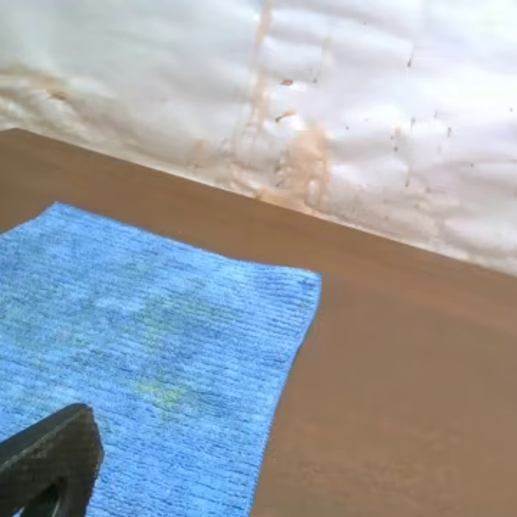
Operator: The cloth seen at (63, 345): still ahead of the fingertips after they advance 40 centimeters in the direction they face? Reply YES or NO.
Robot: NO
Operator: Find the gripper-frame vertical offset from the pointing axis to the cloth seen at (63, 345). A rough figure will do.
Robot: 5 inches down
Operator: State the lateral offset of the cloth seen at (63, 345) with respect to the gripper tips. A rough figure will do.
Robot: 7 inches to the left
